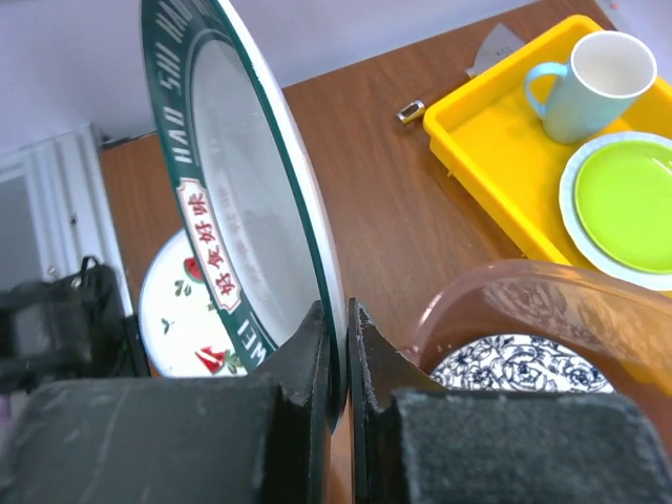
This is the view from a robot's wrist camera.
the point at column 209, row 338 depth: 43 cm
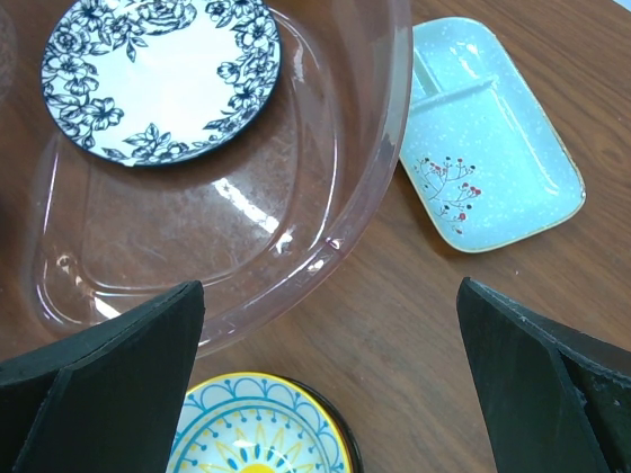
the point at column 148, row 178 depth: 40 cm
